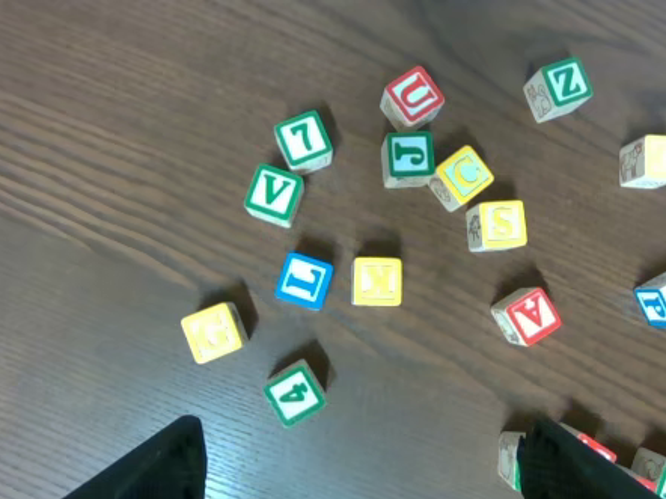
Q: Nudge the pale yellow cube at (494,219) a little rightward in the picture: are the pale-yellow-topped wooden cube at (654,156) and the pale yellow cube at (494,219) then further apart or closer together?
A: Closer together.
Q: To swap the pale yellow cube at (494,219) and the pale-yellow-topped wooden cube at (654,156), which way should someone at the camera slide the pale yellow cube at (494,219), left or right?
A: Right.
